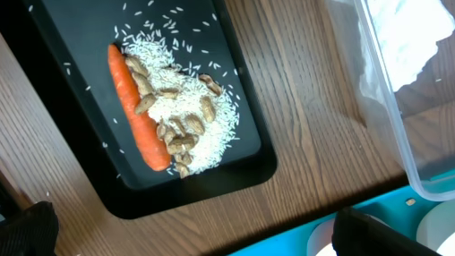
the orange carrot @ [152, 147] forward offset from the gripper tips along the tool axis (m) = 0.173
L/R of the orange carrot @ [152, 147] w.r.t. gripper = left
